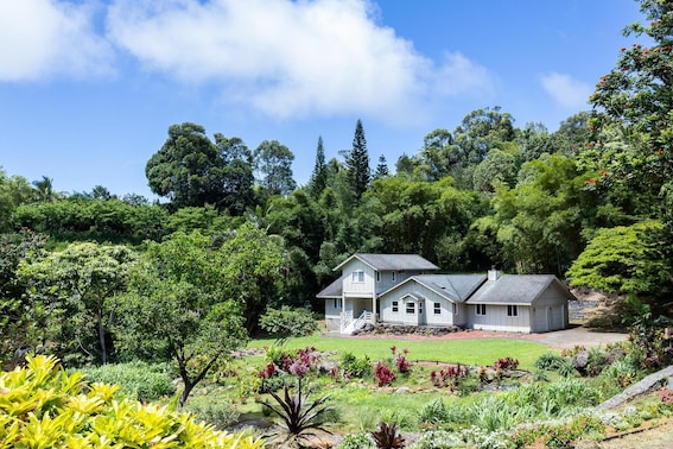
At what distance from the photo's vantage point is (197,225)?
149 ft

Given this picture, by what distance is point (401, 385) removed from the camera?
16810 mm

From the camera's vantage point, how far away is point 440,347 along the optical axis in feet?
84.5

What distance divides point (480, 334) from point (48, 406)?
30.4 meters

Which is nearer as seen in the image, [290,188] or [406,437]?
[406,437]

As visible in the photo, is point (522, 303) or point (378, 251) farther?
point (378, 251)

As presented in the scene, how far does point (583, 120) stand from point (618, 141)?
68.2 metres

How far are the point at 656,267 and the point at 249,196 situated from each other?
39.1 meters

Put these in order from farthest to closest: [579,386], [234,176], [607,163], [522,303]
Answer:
[234,176] > [522,303] > [607,163] > [579,386]

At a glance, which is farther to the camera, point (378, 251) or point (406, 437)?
point (378, 251)

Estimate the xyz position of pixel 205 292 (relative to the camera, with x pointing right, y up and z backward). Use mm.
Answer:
(-3346, -1748, -12661)

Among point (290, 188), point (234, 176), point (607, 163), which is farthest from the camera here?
point (290, 188)

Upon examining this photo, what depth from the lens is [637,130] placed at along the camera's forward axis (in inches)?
616

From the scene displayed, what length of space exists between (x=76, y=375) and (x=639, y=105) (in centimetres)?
1705

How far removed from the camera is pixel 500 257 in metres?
49.0

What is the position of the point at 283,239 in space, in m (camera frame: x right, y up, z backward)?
(-4.05, -1.12, -37.49)

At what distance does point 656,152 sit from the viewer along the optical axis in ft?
49.7

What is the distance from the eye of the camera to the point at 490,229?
4661 cm

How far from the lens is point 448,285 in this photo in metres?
34.4

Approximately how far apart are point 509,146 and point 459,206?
1048 inches

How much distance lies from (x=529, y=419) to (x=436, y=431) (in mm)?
2609

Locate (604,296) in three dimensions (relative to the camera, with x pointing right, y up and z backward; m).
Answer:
(19.70, -5.28, -36.81)

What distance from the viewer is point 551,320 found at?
102 feet
